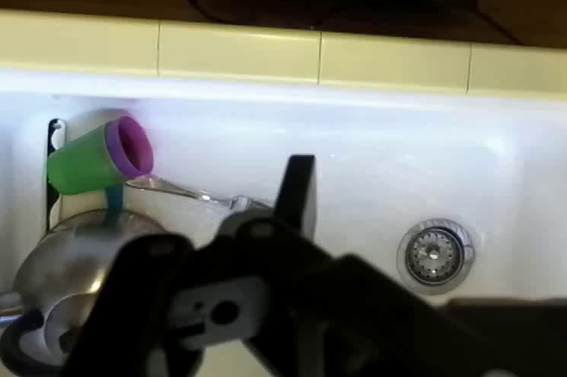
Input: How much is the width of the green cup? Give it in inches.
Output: 2.8 inches.
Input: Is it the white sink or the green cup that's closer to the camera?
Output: The green cup.
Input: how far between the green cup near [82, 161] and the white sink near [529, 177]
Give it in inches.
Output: 22.5 inches.
